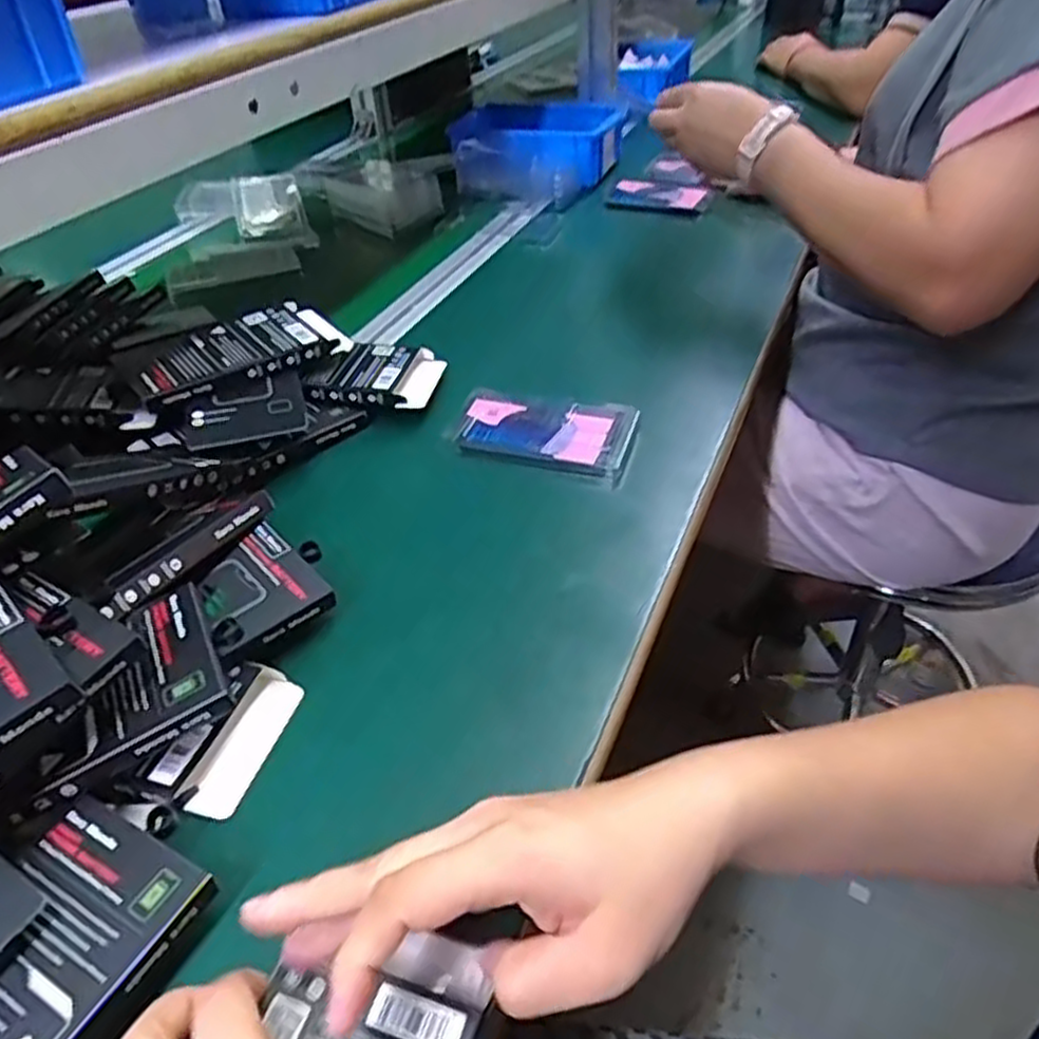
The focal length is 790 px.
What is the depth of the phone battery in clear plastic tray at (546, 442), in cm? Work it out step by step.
Endpoints: (465, 410), (630, 447)
Actual size ≈ 12.1 cm
Apparent size = √((630 − 465)² + (447 − 410)²) = 169 px
Depth = focal length × actual size / apparent size = 790 × 12.1 / 169 = 56.6 cm
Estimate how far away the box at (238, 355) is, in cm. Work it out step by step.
Endpoints: (130, 386), (334, 325)
Actual size ≈ 15.7 cm
Apparent size = √((334 − 130)² + (386 − 325)²) = 213 px
Depth = focal length × actual size / apparent size = 790 × 15.7 / 213 = 58.2 cm
